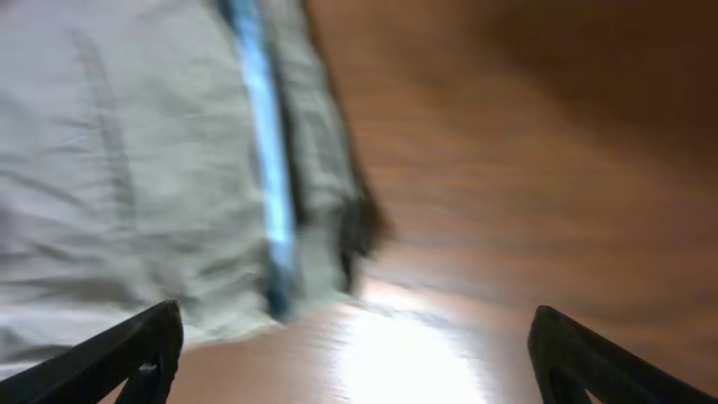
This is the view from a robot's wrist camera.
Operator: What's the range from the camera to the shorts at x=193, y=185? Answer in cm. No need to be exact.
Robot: 25 centimetres
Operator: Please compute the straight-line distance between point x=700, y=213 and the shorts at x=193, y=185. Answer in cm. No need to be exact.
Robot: 28 centimetres
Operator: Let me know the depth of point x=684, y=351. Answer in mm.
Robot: 166 millimetres
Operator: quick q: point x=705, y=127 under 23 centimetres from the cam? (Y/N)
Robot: Y
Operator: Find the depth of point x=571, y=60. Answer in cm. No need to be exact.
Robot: 17 centimetres
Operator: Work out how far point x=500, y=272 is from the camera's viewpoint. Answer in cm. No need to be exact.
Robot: 19 centimetres
